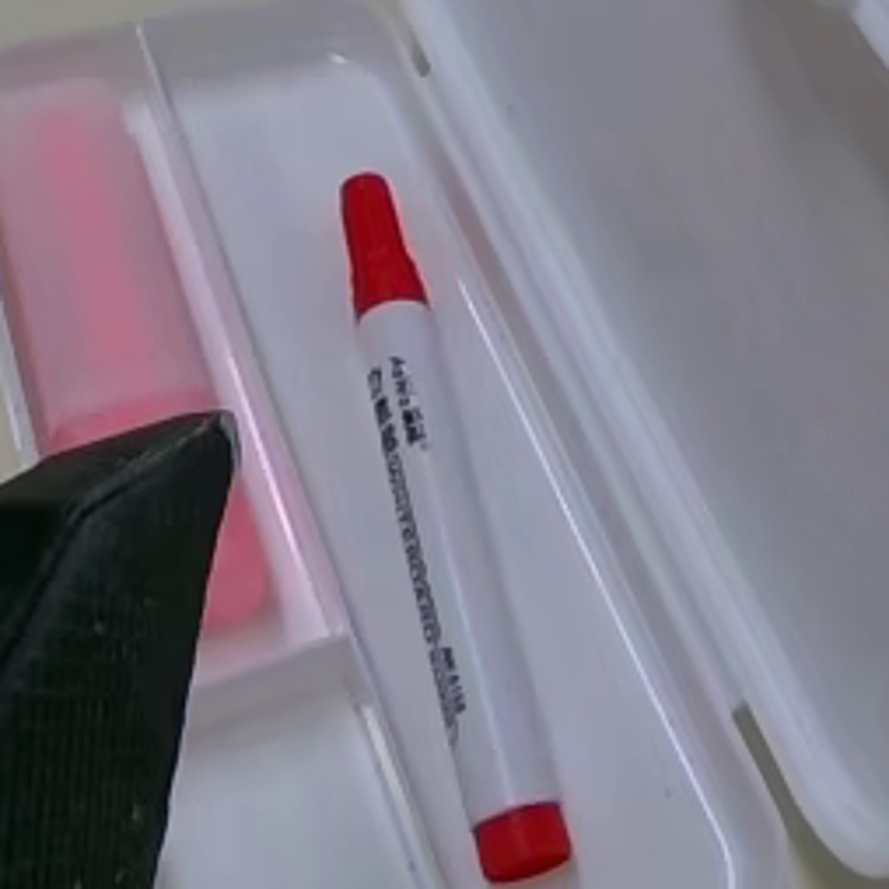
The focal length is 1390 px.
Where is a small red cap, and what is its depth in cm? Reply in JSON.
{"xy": [526, 841], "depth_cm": 19.5}
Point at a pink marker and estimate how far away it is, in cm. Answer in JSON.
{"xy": [502, 757], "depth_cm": 20.3}
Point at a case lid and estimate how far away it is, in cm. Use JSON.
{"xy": [866, 390], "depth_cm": 18.6}
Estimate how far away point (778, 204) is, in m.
0.20
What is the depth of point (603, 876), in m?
0.20
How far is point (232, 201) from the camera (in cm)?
26.1
